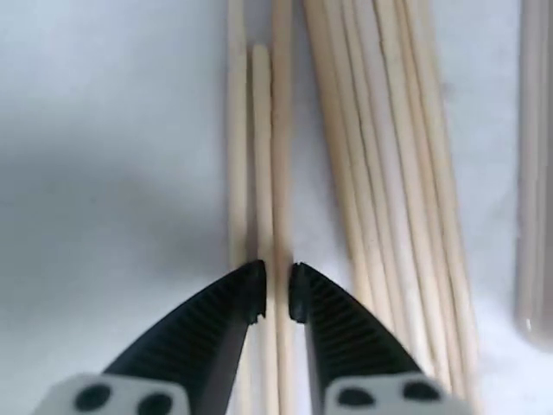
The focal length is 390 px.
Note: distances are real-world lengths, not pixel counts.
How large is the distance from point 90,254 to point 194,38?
3.25 inches

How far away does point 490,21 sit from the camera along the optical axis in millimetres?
143

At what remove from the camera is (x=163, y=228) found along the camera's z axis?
14.0cm

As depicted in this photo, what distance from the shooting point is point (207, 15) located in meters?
0.131

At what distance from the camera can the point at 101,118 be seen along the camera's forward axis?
13.0 cm

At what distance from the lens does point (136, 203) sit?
0.137 m

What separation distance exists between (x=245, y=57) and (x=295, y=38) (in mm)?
19

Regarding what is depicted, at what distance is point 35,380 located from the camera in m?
0.141

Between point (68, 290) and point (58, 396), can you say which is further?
point (68, 290)

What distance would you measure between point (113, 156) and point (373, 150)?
9.2cm

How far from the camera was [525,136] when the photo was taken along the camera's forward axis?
5.91 inches

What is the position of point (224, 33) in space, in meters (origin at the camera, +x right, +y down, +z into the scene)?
(-0.020, -0.059, 0.133)

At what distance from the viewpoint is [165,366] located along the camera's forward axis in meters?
0.086

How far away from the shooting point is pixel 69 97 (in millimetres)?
127

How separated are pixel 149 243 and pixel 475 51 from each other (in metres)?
0.138

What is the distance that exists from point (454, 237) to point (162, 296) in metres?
0.113

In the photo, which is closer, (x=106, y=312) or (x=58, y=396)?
(x=58, y=396)

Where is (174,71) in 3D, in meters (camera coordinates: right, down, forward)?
(-0.037, -0.046, 0.132)

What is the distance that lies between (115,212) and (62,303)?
1.49 inches

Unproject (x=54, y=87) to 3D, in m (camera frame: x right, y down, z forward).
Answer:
(-0.074, -0.039, 0.126)

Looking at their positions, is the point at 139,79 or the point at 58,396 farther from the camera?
the point at 139,79
